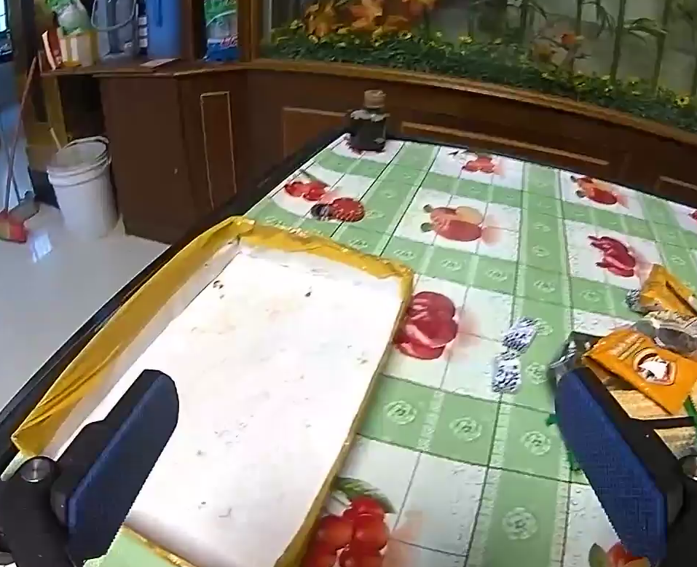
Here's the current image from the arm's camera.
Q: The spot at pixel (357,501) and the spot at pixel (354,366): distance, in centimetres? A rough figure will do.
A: Approximately 11 centimetres.
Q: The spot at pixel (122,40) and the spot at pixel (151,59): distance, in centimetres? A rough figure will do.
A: Approximately 15 centimetres.
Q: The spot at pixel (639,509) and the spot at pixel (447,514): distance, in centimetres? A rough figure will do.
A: Approximately 21 centimetres.
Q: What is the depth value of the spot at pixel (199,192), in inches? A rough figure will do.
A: The spot at pixel (199,192) sits about 63 inches away.
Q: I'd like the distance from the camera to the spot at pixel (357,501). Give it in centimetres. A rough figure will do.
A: Roughly 26 centimetres.
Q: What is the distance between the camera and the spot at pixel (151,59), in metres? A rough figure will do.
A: 1.40 metres or so.
